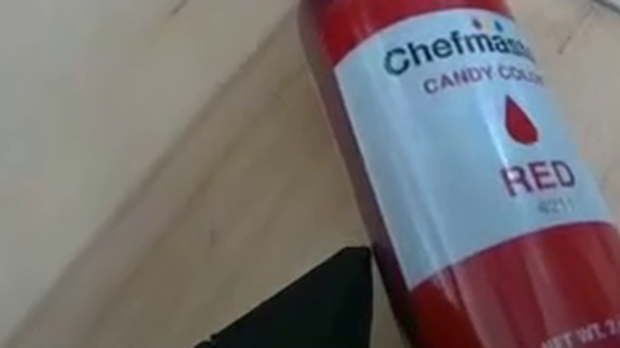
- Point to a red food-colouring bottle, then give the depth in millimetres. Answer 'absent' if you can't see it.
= (472,189), 97 millimetres
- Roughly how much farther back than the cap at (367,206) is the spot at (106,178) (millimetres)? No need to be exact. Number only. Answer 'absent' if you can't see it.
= absent
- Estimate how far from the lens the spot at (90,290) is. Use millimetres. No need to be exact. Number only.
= 129
